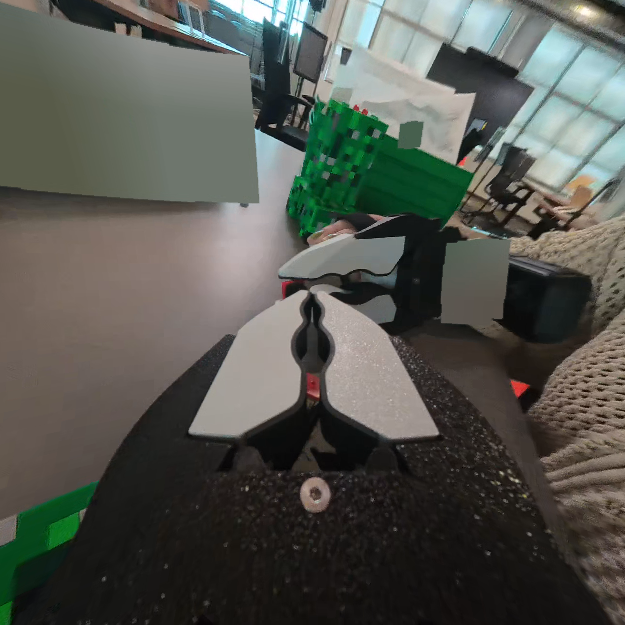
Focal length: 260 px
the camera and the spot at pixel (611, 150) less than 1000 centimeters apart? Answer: Yep
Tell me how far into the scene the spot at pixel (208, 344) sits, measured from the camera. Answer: 18.7 centimeters.
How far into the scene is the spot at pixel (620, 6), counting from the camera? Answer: Approximately 346.4 centimeters.
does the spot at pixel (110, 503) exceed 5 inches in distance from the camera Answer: Nope
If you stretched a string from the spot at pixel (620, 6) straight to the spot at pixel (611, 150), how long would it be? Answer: I get 193.0 centimeters.
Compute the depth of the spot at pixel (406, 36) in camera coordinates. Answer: Estimated at 487.3 centimeters.
